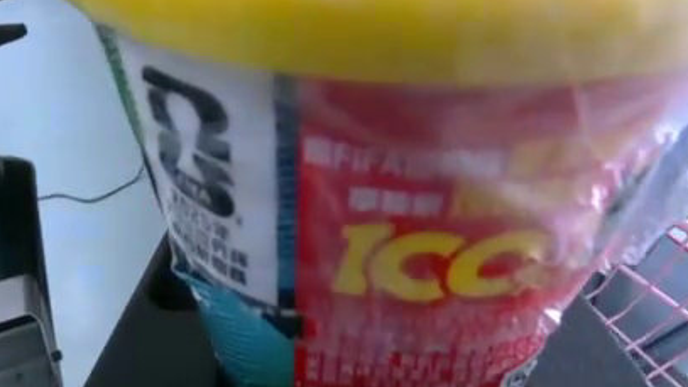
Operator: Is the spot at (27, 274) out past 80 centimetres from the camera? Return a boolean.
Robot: False
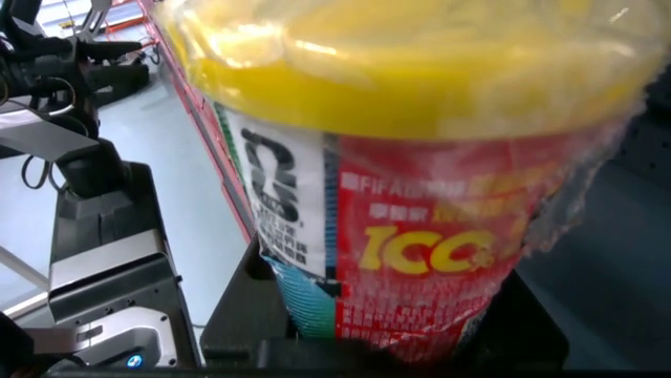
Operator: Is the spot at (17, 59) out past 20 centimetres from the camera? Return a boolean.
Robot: True
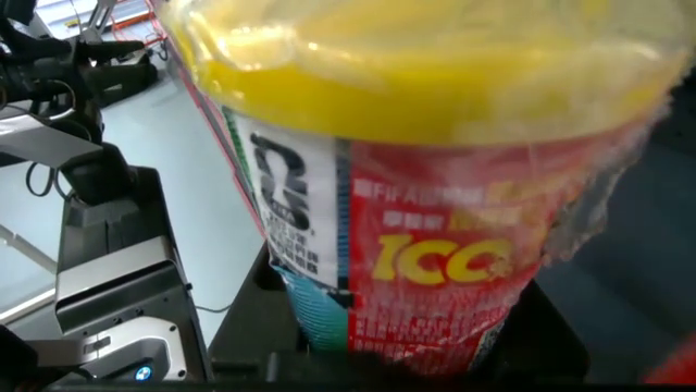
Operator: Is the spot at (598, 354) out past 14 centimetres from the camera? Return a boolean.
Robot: True
